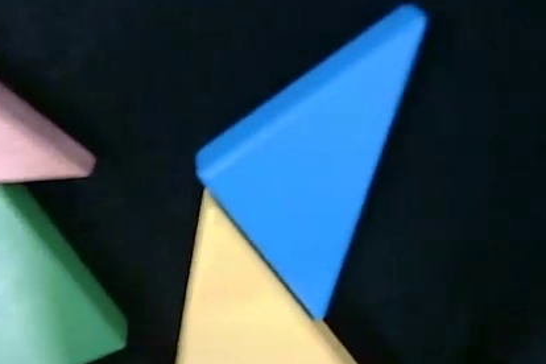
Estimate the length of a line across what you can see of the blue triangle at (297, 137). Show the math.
True span ≈ 1.9 cm
Edges: (243, 118), (376, 166)
Apparent span = √((376 - 243)² + (166 - 118)²) = 141 px
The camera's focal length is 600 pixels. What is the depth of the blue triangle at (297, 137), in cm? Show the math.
Distance = focal length · true span / apparent span = 600 · 1.9 / 141 = 8.1 cm
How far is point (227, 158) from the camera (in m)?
0.080
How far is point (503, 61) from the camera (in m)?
0.080
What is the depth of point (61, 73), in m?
0.080
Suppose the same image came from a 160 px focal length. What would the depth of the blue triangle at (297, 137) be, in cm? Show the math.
Distance = focal length · true span / apparent span = 160 · 1.9 / 141 = 2.2 cm
